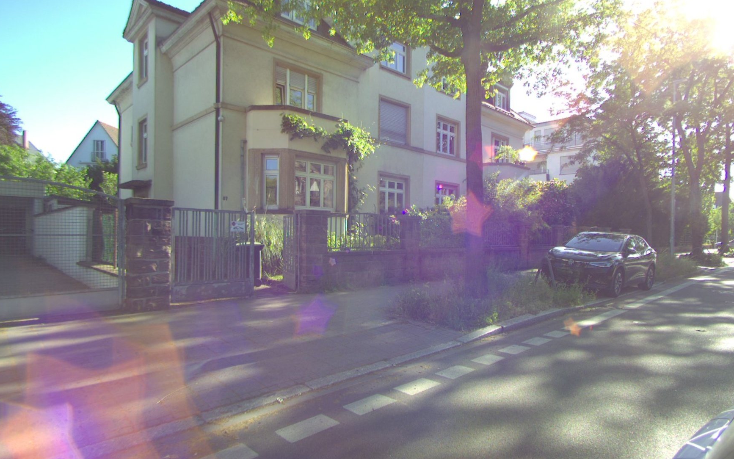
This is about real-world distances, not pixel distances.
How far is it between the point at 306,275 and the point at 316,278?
0.81 feet

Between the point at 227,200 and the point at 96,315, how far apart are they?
7038 mm

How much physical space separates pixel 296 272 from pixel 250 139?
5.93 m

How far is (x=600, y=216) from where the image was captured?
26.5m

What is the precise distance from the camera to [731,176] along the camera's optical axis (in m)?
32.7

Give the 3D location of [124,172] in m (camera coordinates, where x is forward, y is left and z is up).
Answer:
(21.21, 12.30, 2.79)

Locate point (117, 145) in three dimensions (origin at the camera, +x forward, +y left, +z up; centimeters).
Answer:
(2180, 1299, 419)

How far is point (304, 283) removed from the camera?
9.25 metres

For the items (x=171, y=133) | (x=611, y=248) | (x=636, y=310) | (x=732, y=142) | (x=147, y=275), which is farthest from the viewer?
(x=732, y=142)

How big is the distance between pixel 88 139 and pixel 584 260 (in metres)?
59.7

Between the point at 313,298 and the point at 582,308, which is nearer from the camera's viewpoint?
the point at 313,298

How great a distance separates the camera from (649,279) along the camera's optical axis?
12.4 m

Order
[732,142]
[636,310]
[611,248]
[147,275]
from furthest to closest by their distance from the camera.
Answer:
[732,142], [611,248], [636,310], [147,275]

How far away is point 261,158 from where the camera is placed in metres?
13.4

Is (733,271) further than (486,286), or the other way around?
(733,271)

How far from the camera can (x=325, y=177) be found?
47.8 ft

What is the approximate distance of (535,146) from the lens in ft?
138

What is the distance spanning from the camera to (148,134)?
16.1 meters

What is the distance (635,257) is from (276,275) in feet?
30.9

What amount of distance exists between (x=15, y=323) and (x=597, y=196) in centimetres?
2877

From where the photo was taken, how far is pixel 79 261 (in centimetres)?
1005

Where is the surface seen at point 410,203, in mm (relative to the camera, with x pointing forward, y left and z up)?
(19280, -1985, 1166)
